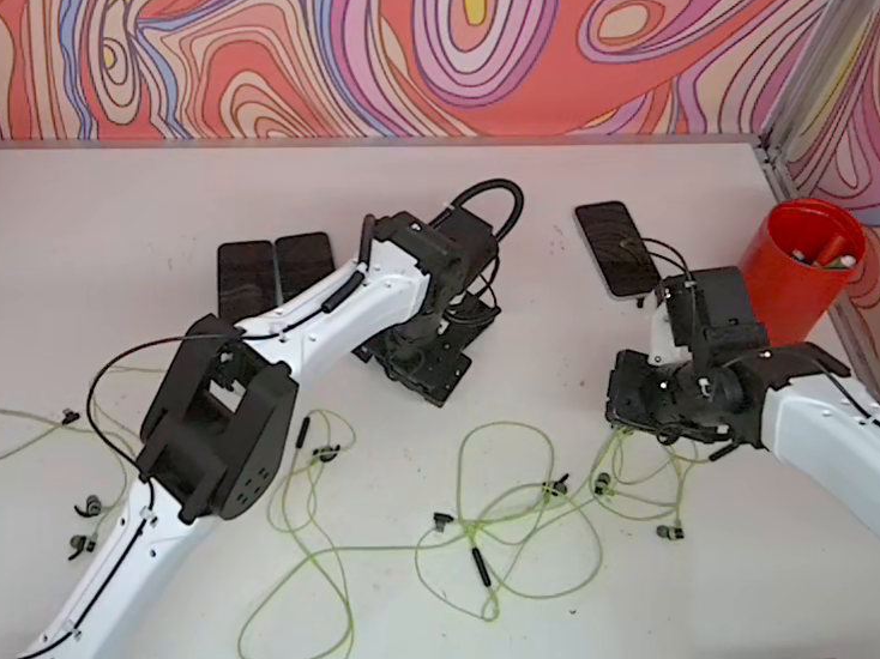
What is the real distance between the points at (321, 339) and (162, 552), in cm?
19.1
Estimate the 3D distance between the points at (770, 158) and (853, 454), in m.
0.81
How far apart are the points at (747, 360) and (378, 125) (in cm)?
69.6
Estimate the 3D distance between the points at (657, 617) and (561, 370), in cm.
27.2
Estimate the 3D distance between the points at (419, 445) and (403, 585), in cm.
14.6
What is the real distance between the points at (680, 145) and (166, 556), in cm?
95.6
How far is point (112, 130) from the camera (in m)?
1.24
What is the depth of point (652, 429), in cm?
79.5
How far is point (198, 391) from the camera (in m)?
0.63
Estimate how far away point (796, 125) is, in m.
1.22
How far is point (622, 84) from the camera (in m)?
1.20
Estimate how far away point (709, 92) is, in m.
1.22
